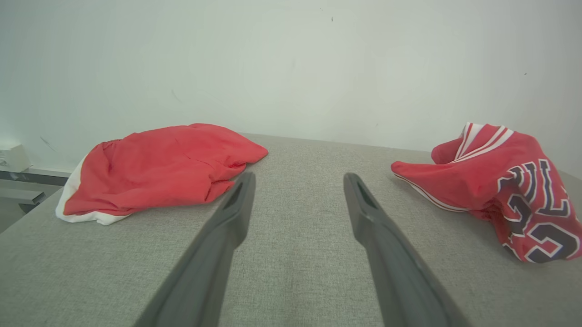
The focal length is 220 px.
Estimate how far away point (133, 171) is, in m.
0.297
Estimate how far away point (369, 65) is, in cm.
58.7
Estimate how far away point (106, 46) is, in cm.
56.5
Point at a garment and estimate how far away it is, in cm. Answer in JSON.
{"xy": [492, 178], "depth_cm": 23.0}
